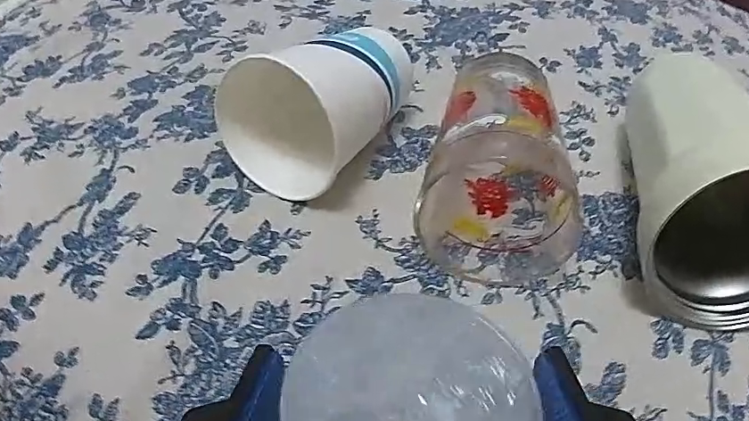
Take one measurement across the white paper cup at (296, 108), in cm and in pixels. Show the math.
Actual size: about 9.6 cm
Edge pixels: (241, 169), (370, 28)
Size in the image = sqrt((370 - 241)^2 + (169 - 28)^2) = 191 px
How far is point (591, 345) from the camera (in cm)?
21.5
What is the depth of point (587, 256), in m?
0.248
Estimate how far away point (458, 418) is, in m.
0.105
